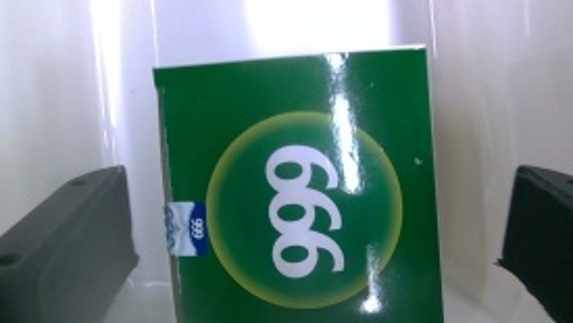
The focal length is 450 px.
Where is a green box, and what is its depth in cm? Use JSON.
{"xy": [303, 217], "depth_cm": 12.5}
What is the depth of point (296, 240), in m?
0.125
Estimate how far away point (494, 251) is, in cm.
20.0
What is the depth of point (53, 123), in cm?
20.7
